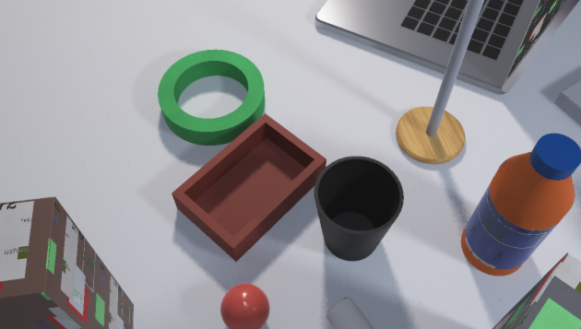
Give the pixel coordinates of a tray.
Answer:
(249,185)

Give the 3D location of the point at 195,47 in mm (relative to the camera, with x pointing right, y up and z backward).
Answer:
(-107, 132, -646)

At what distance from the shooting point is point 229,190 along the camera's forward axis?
0.54m

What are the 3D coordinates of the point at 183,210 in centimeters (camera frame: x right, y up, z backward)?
(-9.8, -4.2, -52.6)

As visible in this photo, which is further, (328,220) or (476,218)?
(476,218)

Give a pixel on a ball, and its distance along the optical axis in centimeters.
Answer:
(244, 309), 44.7 centimeters

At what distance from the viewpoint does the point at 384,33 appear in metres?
0.64

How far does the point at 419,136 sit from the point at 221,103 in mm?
206

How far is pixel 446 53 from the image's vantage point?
62.2cm

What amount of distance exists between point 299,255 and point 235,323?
0.299 ft

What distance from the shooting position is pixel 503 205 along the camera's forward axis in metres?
0.42

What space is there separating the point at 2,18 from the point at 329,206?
459mm

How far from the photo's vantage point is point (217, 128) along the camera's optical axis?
0.56 m

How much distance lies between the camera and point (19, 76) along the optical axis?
624 millimetres

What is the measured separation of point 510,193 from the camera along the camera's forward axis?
413 millimetres

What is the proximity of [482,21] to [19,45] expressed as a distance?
526 millimetres

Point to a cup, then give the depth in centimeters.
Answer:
(357, 205), 52.0 centimeters

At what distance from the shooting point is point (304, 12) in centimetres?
67.4
